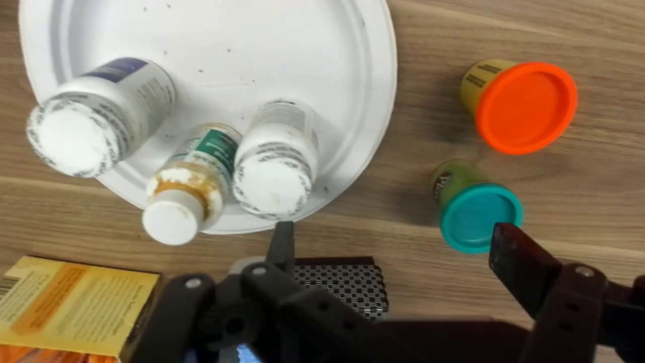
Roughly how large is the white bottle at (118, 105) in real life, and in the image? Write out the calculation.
True size ~ 8.7 cm
Endpoints: (40, 157), (166, 74)
Size in the image = sqrt((166 - 40)**2 + (157 - 74)**2) = 151 px
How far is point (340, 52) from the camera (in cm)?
23.2
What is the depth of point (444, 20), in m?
0.228
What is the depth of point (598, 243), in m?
0.313
